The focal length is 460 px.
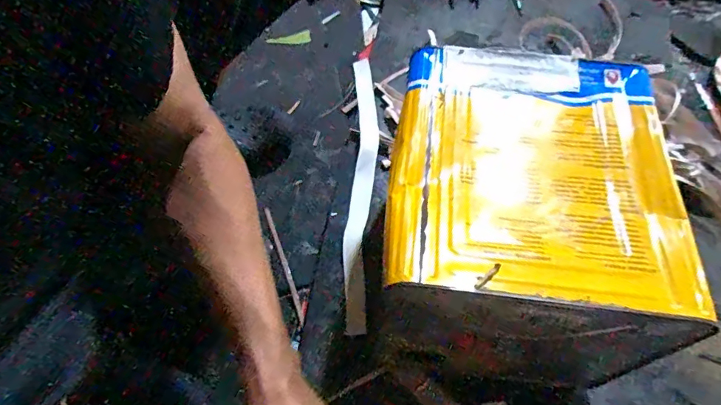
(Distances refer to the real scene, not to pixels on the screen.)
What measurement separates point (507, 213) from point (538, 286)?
0.07m

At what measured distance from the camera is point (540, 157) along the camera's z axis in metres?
0.40

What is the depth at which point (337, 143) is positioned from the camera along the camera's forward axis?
700 mm

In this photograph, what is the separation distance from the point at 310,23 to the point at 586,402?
708mm

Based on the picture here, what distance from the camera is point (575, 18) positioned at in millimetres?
834

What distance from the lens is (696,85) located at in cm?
76.7

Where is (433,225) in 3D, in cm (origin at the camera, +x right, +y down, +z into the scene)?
(5.7, 1.8, 36.1)

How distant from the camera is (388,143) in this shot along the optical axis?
66.3cm

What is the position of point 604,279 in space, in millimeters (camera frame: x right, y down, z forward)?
(174, 55, 329)

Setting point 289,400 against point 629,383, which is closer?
point 289,400

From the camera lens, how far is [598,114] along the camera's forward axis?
1.373 ft

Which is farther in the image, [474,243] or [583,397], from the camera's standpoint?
[583,397]

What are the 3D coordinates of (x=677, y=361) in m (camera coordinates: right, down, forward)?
(0.354, 0.177, 0.517)

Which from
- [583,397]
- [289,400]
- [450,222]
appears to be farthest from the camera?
[583,397]

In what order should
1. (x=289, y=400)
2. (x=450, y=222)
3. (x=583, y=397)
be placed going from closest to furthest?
(x=289, y=400)
(x=450, y=222)
(x=583, y=397)

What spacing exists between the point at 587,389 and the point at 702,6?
79.4 centimetres

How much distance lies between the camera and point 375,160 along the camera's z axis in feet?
2.19

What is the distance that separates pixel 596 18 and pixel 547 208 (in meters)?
0.64

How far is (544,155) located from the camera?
400 millimetres

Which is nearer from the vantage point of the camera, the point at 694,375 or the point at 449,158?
the point at 449,158

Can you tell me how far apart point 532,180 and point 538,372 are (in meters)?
0.24

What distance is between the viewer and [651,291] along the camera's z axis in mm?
323

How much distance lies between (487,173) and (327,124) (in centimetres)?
36.9
